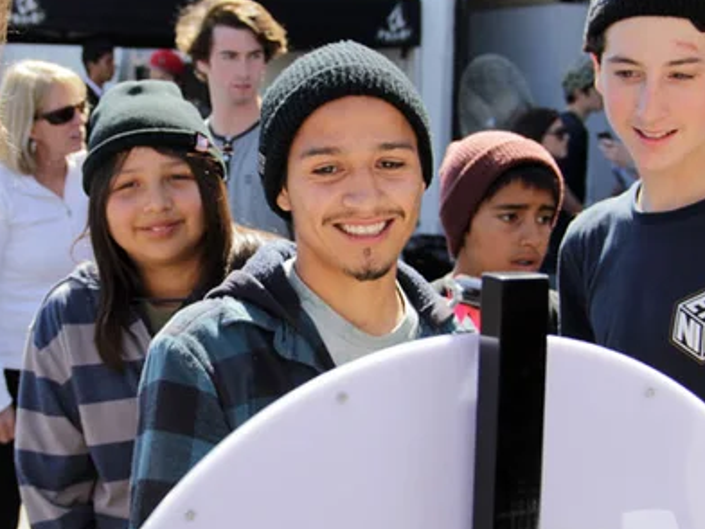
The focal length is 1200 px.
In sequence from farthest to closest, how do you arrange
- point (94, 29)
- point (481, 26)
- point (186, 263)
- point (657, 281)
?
point (481, 26), point (94, 29), point (186, 263), point (657, 281)

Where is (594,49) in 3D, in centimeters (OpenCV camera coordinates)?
(45, -40, 225)

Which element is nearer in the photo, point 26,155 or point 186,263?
point 186,263

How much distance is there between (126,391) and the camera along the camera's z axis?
2.38 m

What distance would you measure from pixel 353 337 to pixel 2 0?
74cm

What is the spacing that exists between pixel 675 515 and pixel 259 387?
26.6 inches

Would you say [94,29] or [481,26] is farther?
[481,26]

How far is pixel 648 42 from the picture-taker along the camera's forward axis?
2.12 meters

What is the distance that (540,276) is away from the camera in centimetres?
89

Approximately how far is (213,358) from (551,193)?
66.8 inches

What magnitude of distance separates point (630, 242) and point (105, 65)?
6.72 metres

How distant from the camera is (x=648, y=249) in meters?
2.12

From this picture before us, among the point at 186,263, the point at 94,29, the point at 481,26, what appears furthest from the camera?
the point at 481,26

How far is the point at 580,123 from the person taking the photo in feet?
23.1

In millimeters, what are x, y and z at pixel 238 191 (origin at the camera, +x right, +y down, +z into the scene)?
(-372, -237, 3900)

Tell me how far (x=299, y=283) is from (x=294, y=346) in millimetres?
146

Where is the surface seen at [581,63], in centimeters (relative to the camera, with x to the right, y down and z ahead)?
(143, -125, 761)

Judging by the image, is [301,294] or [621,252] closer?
[301,294]

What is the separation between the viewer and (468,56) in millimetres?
11287

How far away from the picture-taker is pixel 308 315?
1.66 metres

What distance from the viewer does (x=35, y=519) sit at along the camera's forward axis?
2.39 m

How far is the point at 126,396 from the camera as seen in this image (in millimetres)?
2381

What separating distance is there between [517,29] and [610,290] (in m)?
9.30
